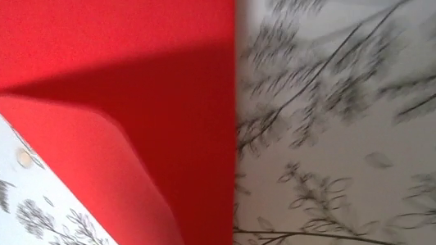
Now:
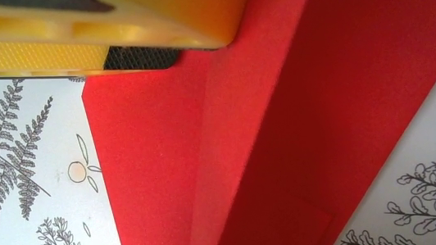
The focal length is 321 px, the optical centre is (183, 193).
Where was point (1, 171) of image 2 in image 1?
out of view
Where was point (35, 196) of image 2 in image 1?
[6, 191]
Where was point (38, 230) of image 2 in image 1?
[18, 217]
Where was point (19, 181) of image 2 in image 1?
out of view
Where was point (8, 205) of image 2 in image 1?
out of view
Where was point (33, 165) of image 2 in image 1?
out of view
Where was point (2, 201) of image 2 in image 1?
out of view
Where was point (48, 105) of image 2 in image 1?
out of view
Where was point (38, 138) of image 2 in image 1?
out of view
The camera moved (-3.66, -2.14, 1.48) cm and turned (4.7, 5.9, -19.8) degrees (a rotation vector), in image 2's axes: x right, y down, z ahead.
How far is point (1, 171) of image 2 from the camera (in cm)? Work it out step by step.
Match in image 1: out of view, so can't triangulate
Depth ≈ 13.4 cm
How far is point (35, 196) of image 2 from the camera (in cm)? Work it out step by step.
Match in image 1: (6, 191)
Lens distortion: small
With the camera's turn undone = (6, 191) rotated by (-4.7, -5.9, 19.8) degrees = (-31, 148)
Shift in x = -31 − 35 = -66 px
Pixels from centre = -31 − 183 = -214 px
Depth = (focal length × move right − pixels from centre × move ahead) / shift = (321 × (-3.66) − (-214) × 1.48) / (-66) = (-1174.86 − (-316.72)) / (-66) = -858.14 / (-66) = 13.0 cm
